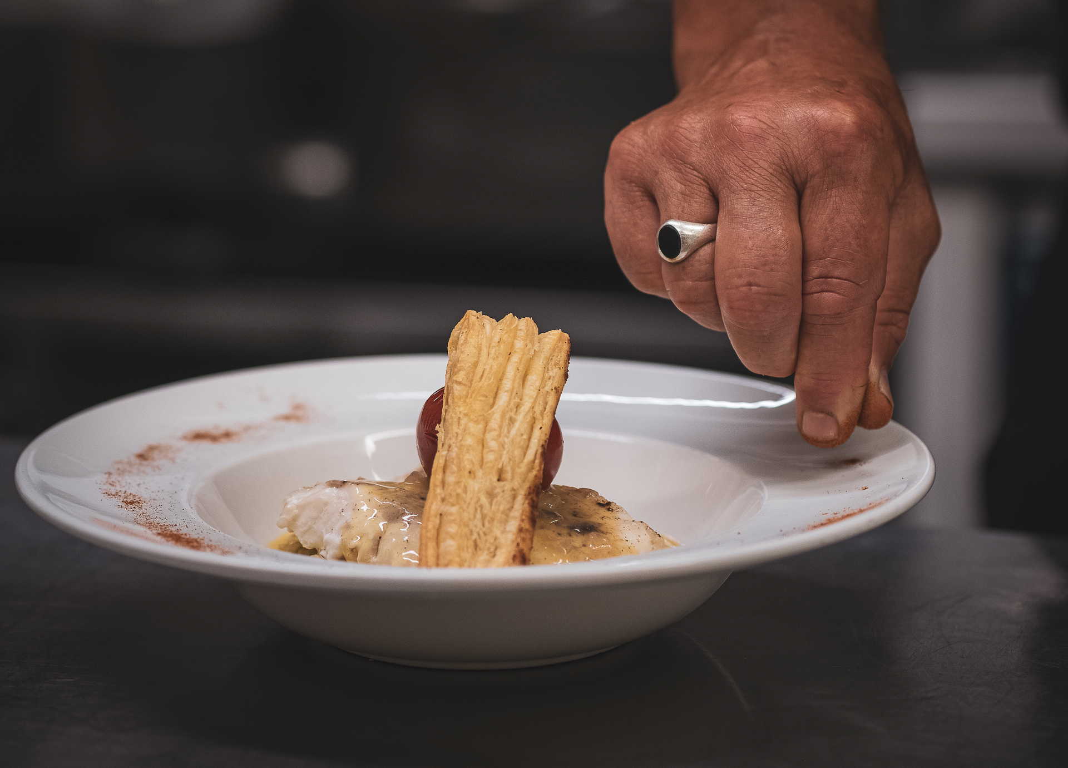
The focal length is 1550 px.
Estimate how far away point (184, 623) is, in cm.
43.6
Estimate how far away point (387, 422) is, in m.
0.531
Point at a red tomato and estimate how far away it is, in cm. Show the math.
Pixel: (431, 439)
Endpoints: (415, 426), (563, 457)
Size in the image = sqrt((563 - 415)^2 + (457 - 426)^2) = 151 px
Actual size ≈ 4.5 cm
Depth = focal length * actual size / size in the image = 1550 * 4.5 / 151 = 46.2 cm
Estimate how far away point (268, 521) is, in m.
0.482
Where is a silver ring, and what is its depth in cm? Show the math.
Pixel: (682, 238)
Endpoints: (657, 247), (715, 229)
Size in the image = sqrt((715 - 657)^2 + (247 - 229)^2) = 61 px
Actual size ≈ 1.8 cm
Depth = focal length * actual size / size in the image = 1550 * 1.8 / 61 = 45.7 cm
